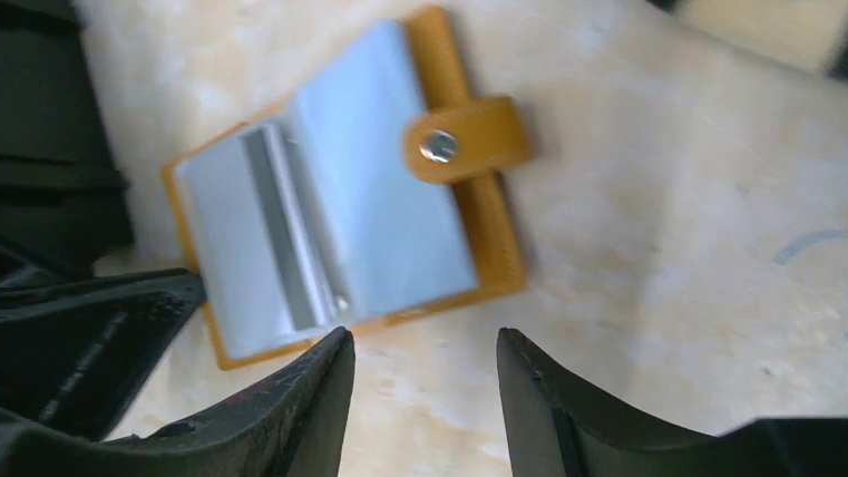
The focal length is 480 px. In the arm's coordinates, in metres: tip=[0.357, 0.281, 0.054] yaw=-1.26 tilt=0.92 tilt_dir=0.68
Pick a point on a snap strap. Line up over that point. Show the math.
Snap strap: pixel (464, 139)
Going straight down, the gripper lands at: (468, 322)
Error right in the picture ≈ 0.009 m
Error up in the picture ≈ 0.061 m
Picture right, in the arm's axes = (cos(yaw), sin(yaw)) = (cos(-1.26), sin(-1.26)) = (0.306, -0.952)
Picture up, in the arm's axes = (-sin(yaw), cos(yaw)) = (0.952, 0.306)
Move = error right * picture right + error up * picture up = 0.009 * (0.306, -0.952) + 0.061 * (0.952, 0.306) = (0.061, 0.010) m
Target = tip + move = (0.357, 0.281) + (0.061, 0.010) = (0.418, 0.291) m
Length of the move = sqrt(0.061^2 + 0.010^2) = 0.062 m
Already lined up (within 0.02 m)? 0.062 >= 0.02, so no
